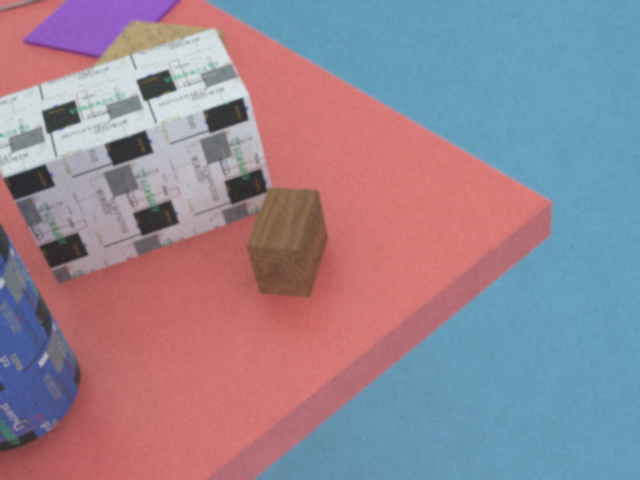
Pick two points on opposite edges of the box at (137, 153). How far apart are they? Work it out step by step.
Actual size ≈ 12.6 cm
Edges: (12, 196), (253, 115)
Size in pixels = √((253 − 12)² + (196 − 115)²) = 254 px
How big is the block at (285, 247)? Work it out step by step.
Actual size ≈ 5.4 cm
Edges: (282, 294), (291, 188)
Size in pixels = √((291 − 282)² + (294 − 188)²) = 106 px
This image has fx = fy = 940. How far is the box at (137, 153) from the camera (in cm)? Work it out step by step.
Distance = focal length × actual size ÷ size in pixels = 940 × 12.6 ÷ 254 = 46.6 cm
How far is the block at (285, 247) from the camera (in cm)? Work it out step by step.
Distance = focal length × actual size ÷ size in pixels = 940 × 5.4 ÷ 106 = 47.9 cm
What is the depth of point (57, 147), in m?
0.466
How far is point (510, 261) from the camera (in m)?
0.506
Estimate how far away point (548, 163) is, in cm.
141.9
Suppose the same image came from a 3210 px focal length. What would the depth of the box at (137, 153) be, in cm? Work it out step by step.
Distance = focal length × actual size ÷ size in pixels = 3210 × 12.6 ÷ 254 = 159.2 cm
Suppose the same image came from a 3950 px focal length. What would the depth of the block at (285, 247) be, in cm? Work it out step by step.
Distance = focal length × actual size ÷ size in pixels = 3950 × 5.4 ÷ 106 = 201.2 cm
